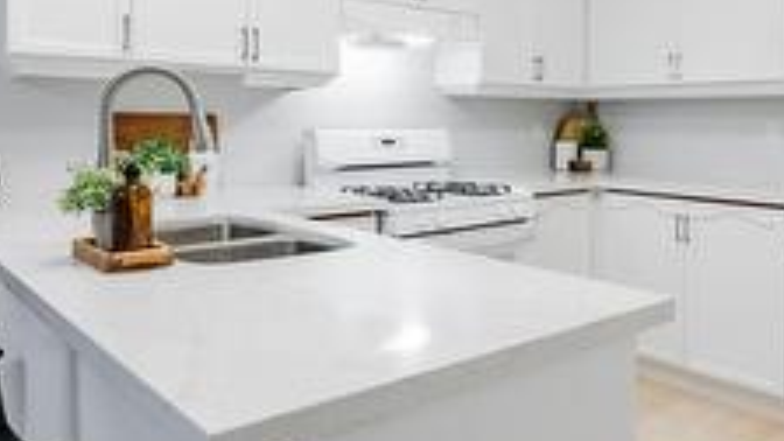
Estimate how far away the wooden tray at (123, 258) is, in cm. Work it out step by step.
Opposite edges: (71, 252), (174, 261)
Real size ≈ 20.0 cm
Apparent size = √((174 - 71)² + (261 - 252)²) = 103 px
Focal length ≈ 710 px
Distance = focal length · real size / apparent size = 710 · 20.0 / 103 = 137.9 cm
